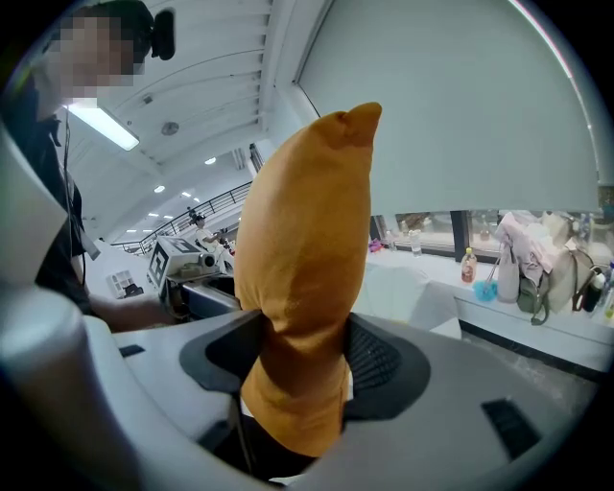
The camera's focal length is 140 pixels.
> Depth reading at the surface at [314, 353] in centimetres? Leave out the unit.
8
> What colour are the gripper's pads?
The gripper's pads are black.
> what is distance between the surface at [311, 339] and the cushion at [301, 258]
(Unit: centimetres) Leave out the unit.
5
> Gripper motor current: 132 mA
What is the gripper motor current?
132 mA
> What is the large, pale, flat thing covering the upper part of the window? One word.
Blind
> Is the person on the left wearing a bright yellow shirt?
No, the person's shirt is dark.
